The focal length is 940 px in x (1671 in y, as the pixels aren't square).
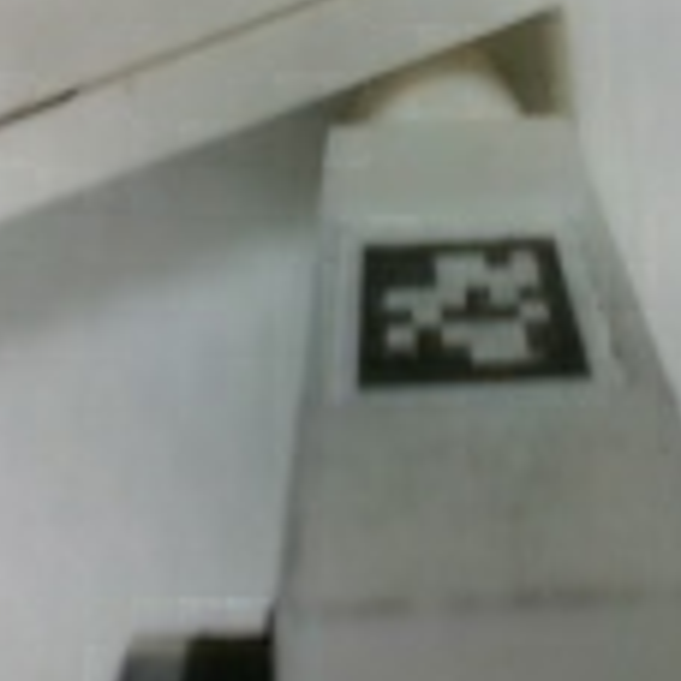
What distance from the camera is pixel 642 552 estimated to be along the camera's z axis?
63 mm

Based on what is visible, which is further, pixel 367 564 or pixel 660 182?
pixel 660 182

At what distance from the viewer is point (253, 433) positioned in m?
0.157

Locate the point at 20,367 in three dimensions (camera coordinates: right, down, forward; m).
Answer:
(-0.050, 0.002, 0.156)

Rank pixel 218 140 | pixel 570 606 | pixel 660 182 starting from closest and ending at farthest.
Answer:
pixel 570 606, pixel 660 182, pixel 218 140

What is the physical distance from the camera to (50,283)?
0.504ft

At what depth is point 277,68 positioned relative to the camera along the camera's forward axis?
0.119 m

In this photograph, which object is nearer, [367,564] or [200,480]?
[367,564]

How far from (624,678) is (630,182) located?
6.4 centimetres

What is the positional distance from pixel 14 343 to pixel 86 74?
45mm

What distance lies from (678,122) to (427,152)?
0.111ft

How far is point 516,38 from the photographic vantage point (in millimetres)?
122

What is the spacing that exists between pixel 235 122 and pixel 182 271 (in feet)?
0.115

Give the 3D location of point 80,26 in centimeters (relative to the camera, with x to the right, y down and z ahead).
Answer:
(-3.2, -2.2, 11.9)

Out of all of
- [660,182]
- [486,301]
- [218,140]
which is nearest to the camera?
[486,301]

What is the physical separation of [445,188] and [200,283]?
64mm

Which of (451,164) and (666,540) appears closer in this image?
(666,540)

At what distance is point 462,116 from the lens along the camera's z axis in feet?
0.391

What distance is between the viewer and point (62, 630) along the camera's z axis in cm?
16.5

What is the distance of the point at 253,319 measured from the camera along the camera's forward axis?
0.502 ft

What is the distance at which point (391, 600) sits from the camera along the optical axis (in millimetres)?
63

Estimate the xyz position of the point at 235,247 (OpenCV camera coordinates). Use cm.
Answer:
(-1.6, -0.8, 15.1)
